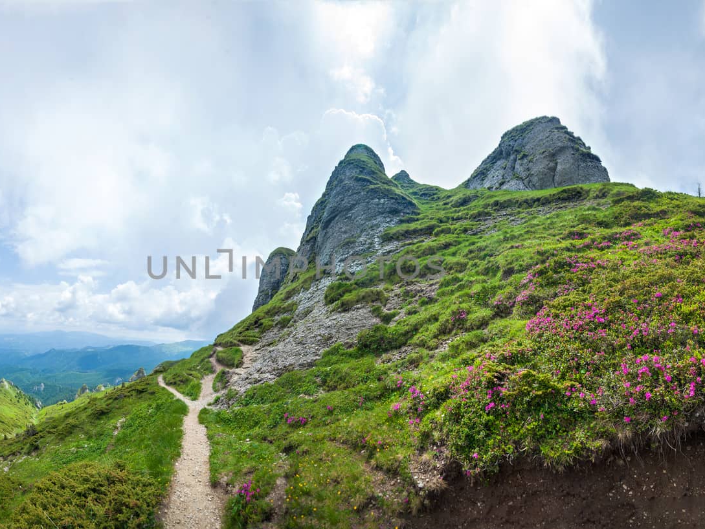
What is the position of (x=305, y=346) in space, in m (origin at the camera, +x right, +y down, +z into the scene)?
(-5.78, 9.24, 37.31)

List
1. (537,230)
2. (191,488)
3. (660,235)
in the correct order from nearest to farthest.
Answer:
(191,488), (660,235), (537,230)

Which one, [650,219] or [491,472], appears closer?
[491,472]

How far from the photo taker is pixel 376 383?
23613 millimetres

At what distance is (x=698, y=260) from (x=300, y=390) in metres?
25.9

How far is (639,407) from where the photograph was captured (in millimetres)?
13091

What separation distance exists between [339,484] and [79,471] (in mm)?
13680

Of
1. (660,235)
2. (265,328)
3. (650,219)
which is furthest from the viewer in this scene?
(265,328)

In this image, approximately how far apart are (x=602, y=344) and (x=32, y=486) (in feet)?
94.8

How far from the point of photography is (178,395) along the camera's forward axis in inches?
1502

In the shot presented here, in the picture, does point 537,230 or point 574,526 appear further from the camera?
point 537,230

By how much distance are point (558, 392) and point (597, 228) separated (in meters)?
28.9

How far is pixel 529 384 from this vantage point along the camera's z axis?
604 inches

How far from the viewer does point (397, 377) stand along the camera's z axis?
22945mm

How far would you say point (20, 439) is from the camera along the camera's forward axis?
31911 mm

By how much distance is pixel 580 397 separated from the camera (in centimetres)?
1426

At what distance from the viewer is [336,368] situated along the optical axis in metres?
28.6

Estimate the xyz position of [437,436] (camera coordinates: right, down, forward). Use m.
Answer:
(3.28, 7.34, 15.24)

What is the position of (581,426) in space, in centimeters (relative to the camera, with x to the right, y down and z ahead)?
(764, 567, 1347)

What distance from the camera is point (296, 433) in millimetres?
21033

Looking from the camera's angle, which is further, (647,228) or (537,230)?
(537,230)

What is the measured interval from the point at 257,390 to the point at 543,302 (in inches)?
943

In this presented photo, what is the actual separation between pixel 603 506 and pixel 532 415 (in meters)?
3.07
